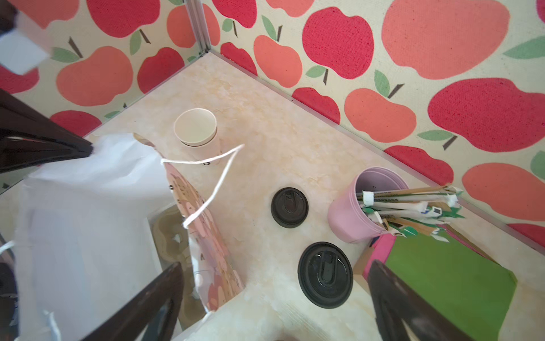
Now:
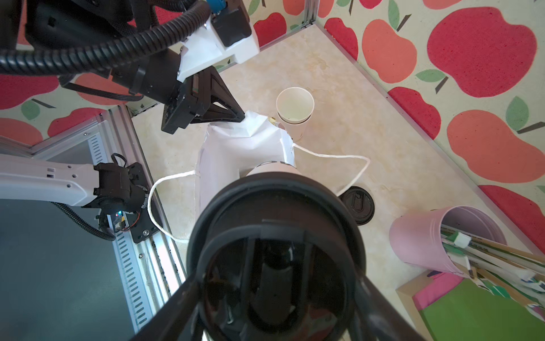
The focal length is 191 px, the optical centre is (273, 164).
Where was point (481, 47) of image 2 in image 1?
[339, 38]
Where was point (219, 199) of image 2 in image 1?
moved
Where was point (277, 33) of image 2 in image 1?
[174, 66]
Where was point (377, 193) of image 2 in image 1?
[307, 187]
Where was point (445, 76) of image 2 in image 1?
[325, 68]
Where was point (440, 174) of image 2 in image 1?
[353, 151]
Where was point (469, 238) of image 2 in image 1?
[373, 193]
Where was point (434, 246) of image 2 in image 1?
[359, 215]
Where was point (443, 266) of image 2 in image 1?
[372, 231]
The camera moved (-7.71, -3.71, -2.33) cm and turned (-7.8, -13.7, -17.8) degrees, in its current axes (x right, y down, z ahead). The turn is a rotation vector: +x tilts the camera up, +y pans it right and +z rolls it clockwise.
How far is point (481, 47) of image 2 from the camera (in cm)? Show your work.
Match in image 1: (339, 38)
Lens distortion: small, but non-square pixels can throw off triangulation
Depth by eye ≈ 37.2 cm
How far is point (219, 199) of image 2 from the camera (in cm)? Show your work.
Match in image 1: it moved, so can't triangulate
Depth by eye ≈ 8.7 cm
